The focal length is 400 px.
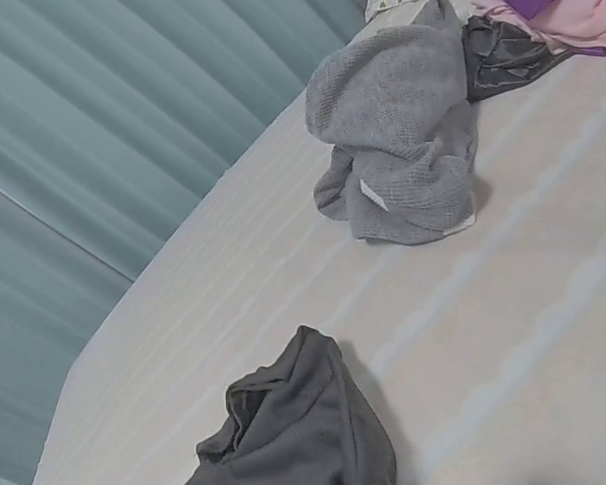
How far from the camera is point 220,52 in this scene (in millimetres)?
1347

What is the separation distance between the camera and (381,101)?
1.048 feet

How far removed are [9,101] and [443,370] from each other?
1.603m

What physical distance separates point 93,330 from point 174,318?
1.167 metres

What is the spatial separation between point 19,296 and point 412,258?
1.713 metres

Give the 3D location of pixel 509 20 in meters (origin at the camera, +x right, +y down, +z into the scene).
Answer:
(0.198, -0.227, 0.357)

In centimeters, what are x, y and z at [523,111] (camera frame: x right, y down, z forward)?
(18.8, -11.9, 32.2)

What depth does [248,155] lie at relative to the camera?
109.9cm

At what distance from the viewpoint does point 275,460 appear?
0.819 ft

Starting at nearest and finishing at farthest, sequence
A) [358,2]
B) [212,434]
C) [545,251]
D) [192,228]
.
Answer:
1. [545,251]
2. [212,434]
3. [192,228]
4. [358,2]

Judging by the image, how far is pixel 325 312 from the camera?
0.338m

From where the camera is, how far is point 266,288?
1.489 feet

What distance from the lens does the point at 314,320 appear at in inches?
13.42

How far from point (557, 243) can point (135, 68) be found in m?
1.431

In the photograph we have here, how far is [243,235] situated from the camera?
25.33 inches

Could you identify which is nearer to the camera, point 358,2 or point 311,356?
point 311,356

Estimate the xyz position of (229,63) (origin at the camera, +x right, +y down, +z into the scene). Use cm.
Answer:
(-25.2, -62.3, 136.8)

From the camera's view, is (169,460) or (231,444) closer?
(231,444)

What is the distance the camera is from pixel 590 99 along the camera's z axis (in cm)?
26.9

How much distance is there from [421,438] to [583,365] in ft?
0.302

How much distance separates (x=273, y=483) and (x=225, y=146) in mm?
1345

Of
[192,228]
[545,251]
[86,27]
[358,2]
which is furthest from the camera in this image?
[358,2]

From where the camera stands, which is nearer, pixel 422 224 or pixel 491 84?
pixel 422 224
